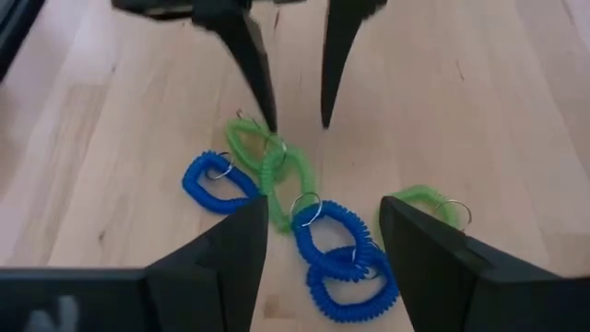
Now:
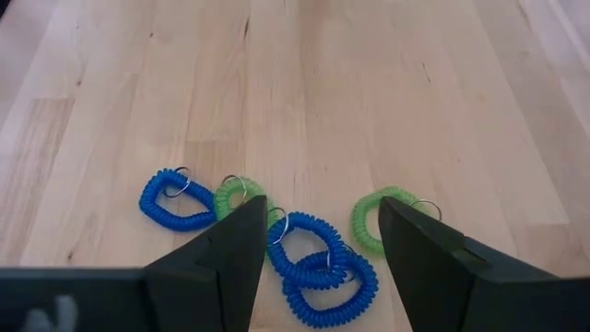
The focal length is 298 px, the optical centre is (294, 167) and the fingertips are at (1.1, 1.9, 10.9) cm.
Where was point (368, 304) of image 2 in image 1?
[392, 303]
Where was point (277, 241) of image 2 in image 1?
[307, 224]
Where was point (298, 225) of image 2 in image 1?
[329, 214]
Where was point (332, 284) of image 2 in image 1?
[354, 279]
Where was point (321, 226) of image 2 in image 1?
[351, 219]
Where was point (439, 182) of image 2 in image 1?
[467, 183]
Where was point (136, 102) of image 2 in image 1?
[171, 89]
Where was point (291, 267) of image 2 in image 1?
[319, 256]
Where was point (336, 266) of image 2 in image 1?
[361, 261]
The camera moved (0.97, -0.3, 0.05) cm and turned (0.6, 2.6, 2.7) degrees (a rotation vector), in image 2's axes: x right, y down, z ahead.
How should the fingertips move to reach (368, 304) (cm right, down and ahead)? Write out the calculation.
Same point in image 1: (392, 303)
Lens distortion: small
Without the rotation = (392, 303) rotated by (-0.6, -2.6, -2.7) degrees = (384, 300)
Parallax in x = 384 - 368 = 16 px
Pixels from centre = 384 - 294 = 90 px
Depth = (focal length * move right - pixels from centre * move ahead) / parallax = (298 * 0.97 - 90 * 0.05) / 16 = (289.06 - 4.5) / 16 = 284.56 / 16 = 17.8 cm
Right of the camera = (x - centre x) * depth / focal length = (368 - 294) * 17.8 / 298 = 4.4 cm
Down from the camera = (y - centre y) * depth / focal length = (304 - 167) * 17.8 / 298 = 8.2 cm
From the fingertips = (right, down, depth) - fingertips = (4.4, 8.2, 17.8) - (1.1, 1.9, 10.9) = (3.3, 6.3, 6.9) cm
If I closed now, would that point be between the fingertips? no
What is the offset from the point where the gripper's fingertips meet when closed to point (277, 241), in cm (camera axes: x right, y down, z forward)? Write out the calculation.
Same point in image 1: (307, 224)
Lens distortion: small, but the parallax is too slight for a reliable depth
Depth by eye ~ 18.5 cm
Right of the camera = (x - centre x) * depth / focal length = (277 - 294) * 18.5 / 298 = -1.1 cm
Down from the camera = (y - centre y) * depth / focal length = (241 - 167) * 18.5 / 298 = 4.6 cm
From the fingertips = (right, down, depth) - fingertips = (-1.1, 4.6, 18.5) - (1.1, 1.9, 10.9) = (-2.2, 2.7, 7.6) cm
If I closed now, would that point be between the fingertips? no
